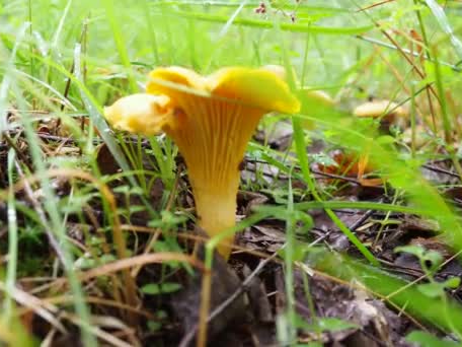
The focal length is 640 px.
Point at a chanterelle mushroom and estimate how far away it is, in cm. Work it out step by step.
Position in the image: (206, 128)
Endpoints: (179, 67), (228, 254)
Size in pixels = sqrt((228 - 179)**2 + (254 - 67)**2) = 193 px
Physical size ~ 7.0 cm
Depth = focal length * physical size / size in pixels = 640 * 7.0 / 193 = 23.2 cm
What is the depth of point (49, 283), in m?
0.209
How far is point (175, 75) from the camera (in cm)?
21.7
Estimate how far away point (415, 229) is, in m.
0.297
